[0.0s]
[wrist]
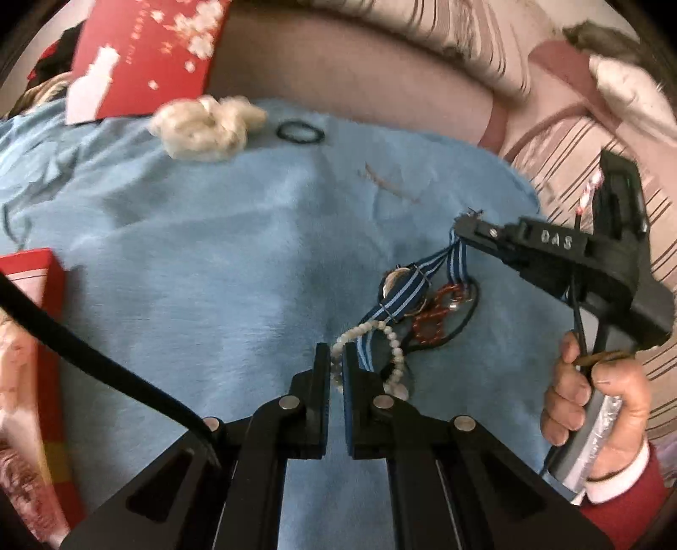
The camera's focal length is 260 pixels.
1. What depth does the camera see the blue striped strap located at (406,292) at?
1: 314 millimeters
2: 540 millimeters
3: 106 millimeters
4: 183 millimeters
4
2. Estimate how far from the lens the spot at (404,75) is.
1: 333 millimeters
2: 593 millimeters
1
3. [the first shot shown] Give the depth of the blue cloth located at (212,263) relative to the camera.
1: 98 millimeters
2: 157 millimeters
2
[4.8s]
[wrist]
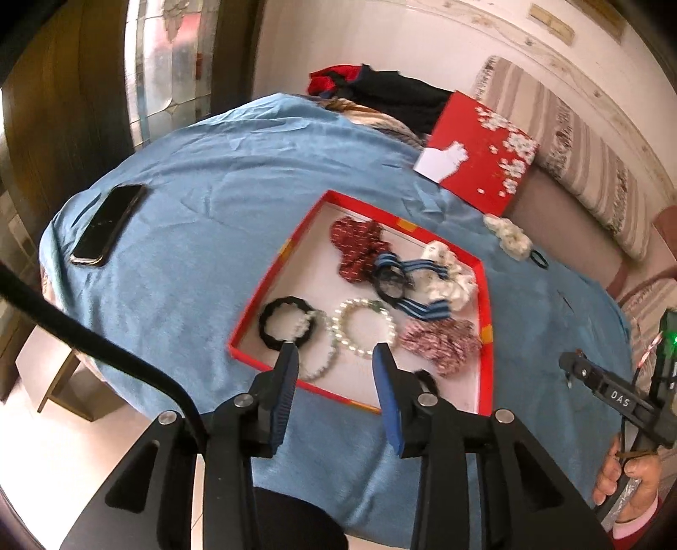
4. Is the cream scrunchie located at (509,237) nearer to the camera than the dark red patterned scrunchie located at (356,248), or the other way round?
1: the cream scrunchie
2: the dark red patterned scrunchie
2
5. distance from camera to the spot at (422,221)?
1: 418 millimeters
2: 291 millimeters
1
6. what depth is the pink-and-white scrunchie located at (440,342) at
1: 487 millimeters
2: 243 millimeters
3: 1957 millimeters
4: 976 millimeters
2
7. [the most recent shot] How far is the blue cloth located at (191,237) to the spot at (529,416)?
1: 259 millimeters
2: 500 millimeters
2
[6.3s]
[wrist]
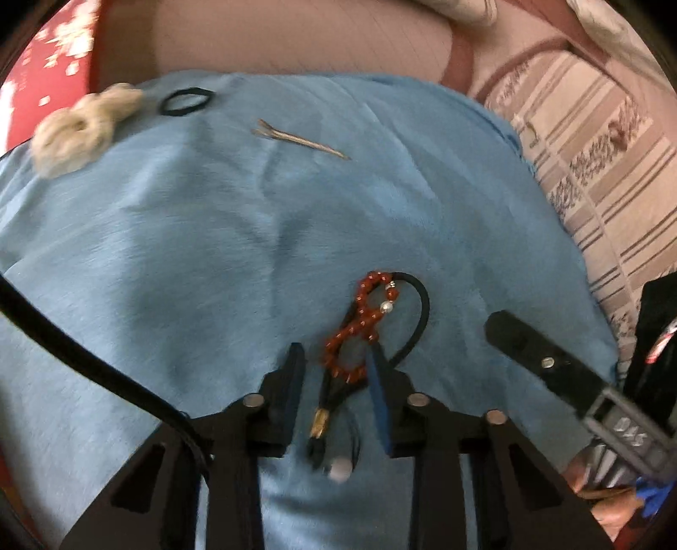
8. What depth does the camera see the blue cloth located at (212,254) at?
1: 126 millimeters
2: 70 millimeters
1
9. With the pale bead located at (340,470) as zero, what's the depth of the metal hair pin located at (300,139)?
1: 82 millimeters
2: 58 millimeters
1
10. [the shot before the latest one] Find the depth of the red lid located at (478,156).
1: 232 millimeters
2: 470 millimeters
2
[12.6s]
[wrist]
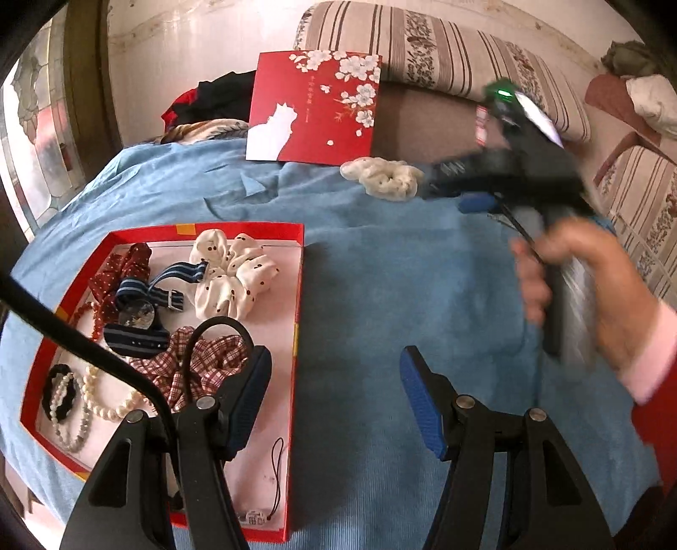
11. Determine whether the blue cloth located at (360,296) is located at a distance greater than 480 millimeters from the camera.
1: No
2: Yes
1
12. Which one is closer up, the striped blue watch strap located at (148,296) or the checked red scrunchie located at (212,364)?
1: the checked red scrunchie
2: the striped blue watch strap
1
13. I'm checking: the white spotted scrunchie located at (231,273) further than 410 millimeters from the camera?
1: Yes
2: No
2
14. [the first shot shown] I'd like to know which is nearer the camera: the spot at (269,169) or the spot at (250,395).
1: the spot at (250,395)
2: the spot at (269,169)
1
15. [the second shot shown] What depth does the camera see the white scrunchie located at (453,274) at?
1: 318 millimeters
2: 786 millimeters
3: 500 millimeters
1
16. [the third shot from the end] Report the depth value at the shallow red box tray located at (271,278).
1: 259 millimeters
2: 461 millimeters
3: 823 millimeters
1
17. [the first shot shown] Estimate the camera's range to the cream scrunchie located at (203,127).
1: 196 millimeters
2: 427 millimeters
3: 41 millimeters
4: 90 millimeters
1
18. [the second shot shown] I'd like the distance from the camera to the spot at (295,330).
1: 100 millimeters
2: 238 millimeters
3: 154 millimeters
2
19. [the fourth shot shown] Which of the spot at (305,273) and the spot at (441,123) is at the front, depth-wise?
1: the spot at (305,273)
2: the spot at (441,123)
1
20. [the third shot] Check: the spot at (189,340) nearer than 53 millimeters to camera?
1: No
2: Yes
1
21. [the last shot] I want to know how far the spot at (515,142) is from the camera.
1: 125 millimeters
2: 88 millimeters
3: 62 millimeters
1
